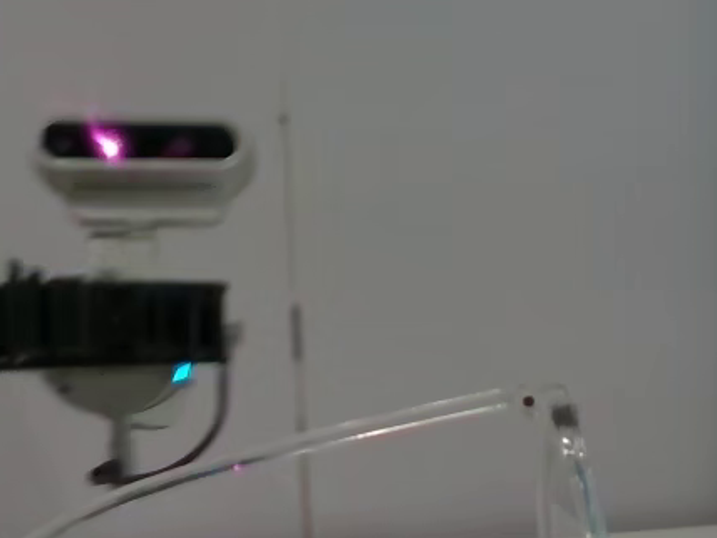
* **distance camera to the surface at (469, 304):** 33.6 inches.
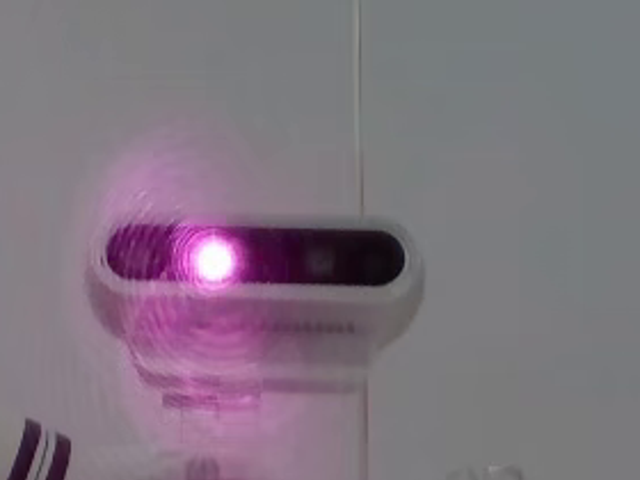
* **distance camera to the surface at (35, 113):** 30.1 inches.
